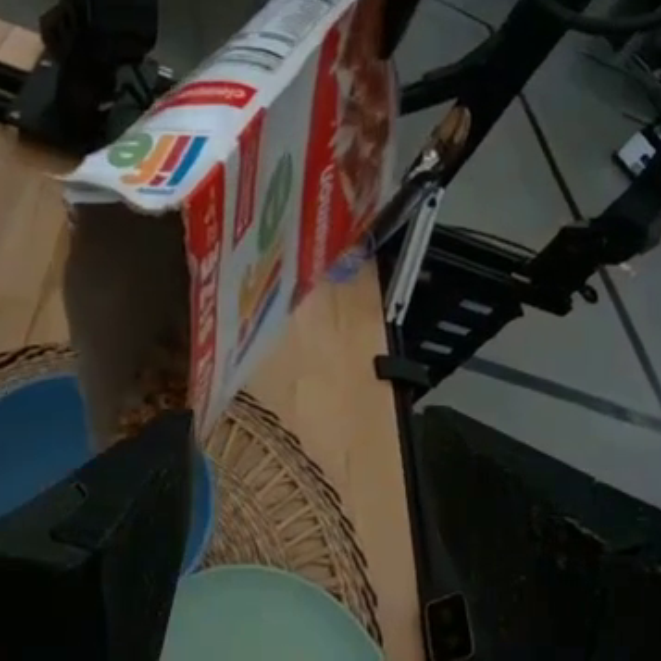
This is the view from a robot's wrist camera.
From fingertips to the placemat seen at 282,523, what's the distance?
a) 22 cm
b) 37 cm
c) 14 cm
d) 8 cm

b

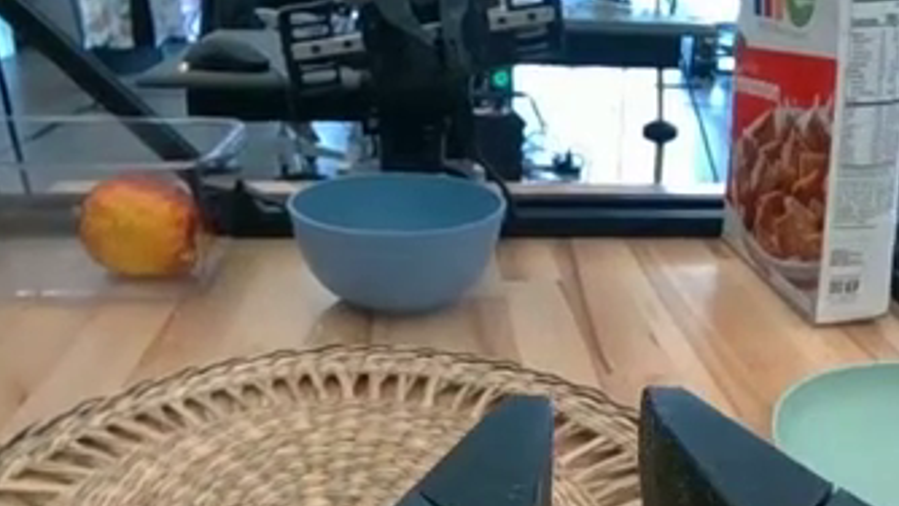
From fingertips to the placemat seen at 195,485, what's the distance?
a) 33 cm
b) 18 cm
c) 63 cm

a

